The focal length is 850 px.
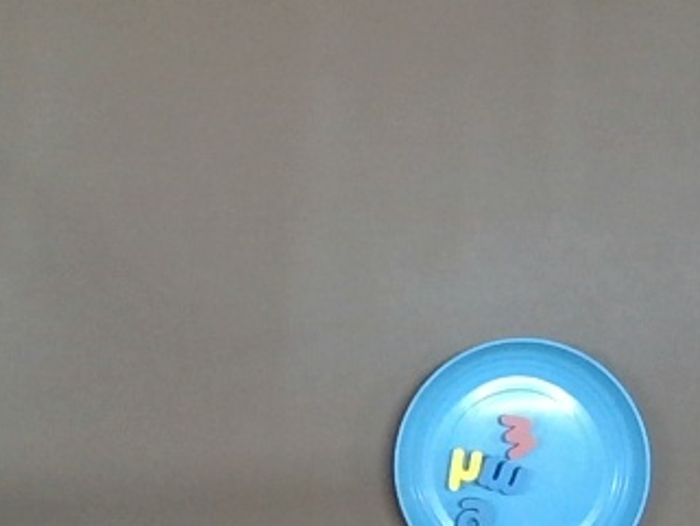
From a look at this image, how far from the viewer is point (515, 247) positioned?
67.4cm

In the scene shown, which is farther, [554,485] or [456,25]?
[456,25]

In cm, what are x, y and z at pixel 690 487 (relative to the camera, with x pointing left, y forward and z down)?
(-27.0, 64.0, 17.7)

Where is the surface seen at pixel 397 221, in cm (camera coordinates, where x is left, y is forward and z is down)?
(-3.9, 68.2, -3.2)

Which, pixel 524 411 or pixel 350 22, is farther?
pixel 350 22

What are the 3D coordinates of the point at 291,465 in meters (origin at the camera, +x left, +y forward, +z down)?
(0.046, 0.659, 0.161)

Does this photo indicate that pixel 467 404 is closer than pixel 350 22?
Yes

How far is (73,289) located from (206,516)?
210mm

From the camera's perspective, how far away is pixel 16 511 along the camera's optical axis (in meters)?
0.67

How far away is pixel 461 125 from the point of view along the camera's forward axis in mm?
690

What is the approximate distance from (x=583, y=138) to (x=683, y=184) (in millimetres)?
89

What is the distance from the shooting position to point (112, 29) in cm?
71.4

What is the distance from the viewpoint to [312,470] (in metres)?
0.66

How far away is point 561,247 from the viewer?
0.67 m

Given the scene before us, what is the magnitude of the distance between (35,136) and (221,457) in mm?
298

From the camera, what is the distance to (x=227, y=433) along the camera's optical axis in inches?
26.19

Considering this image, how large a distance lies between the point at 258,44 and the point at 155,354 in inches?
10.33

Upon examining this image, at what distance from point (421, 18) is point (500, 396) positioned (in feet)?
1.02

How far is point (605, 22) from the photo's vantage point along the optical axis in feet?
2.28

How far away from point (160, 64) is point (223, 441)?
1.010ft

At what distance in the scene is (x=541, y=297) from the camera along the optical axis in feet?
2.19
